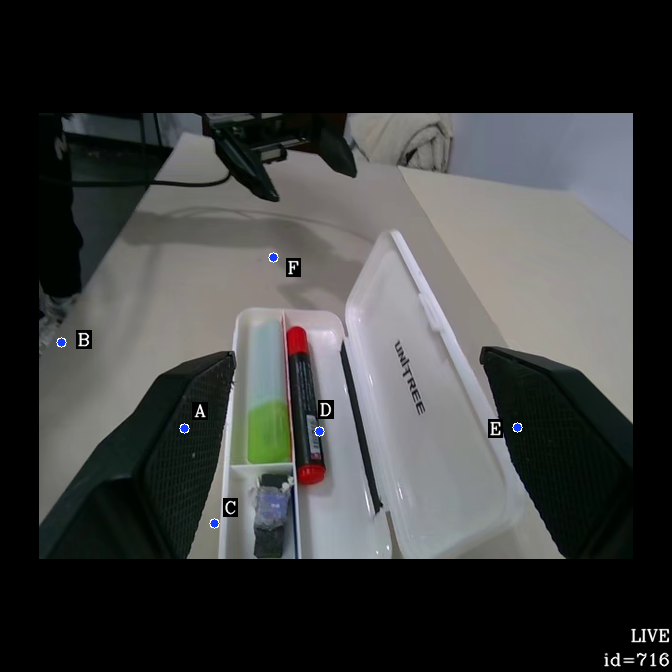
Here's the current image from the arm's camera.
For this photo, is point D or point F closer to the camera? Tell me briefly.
Point D is closer to the camera.
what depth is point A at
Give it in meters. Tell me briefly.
0.068 metres.
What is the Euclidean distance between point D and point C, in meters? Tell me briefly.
The distance is about 0.076 metres.
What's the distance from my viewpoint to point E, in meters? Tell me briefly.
Maybe 0.084 metres.
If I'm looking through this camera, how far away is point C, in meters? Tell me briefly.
Depth: 0.197 metres.
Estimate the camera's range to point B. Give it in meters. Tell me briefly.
0.252 metres or so.
